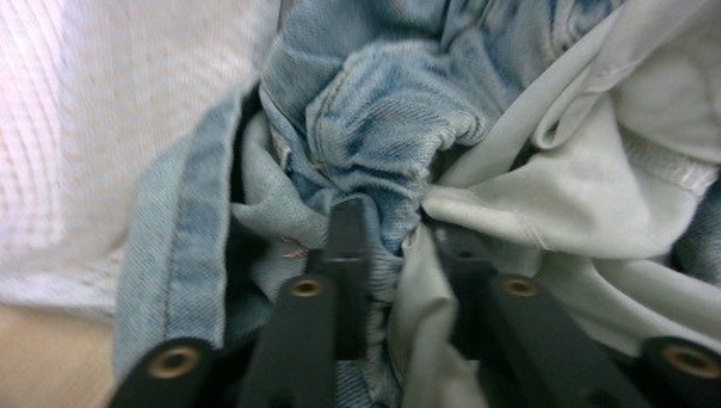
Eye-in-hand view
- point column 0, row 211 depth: 13.5cm
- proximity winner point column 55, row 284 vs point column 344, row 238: Point column 344, row 238
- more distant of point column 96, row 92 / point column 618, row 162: Point column 96, row 92
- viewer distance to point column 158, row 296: 8.1cm
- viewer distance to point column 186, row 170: 9.2cm
